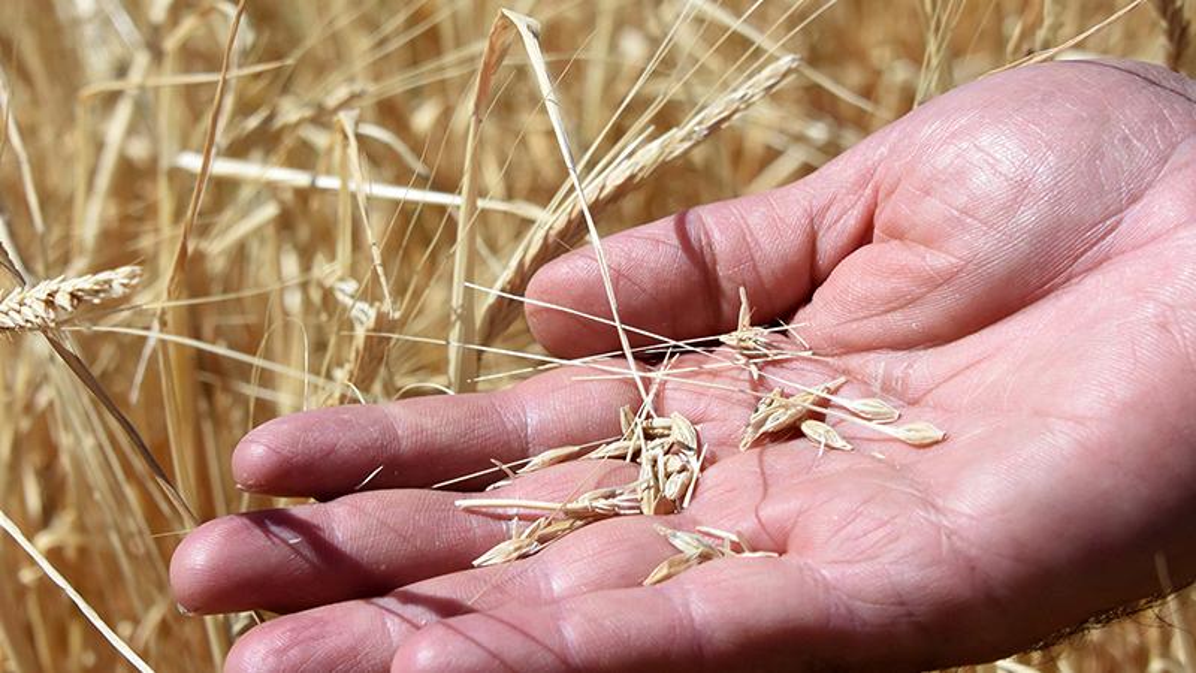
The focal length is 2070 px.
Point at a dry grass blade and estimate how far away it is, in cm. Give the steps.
Position in the image: (570, 165)
Edge pixels: (522, 15), (645, 398)
Span in the image = √((645 - 522)² + (398 - 15)²) = 402 px
Physical span ≈ 6.5 cm
Distance = focal length · physical span / span in the image = 2070 · 6.5 / 402 = 33.5 cm
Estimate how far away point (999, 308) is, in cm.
35.5
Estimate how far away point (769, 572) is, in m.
0.306
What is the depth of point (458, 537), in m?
0.337
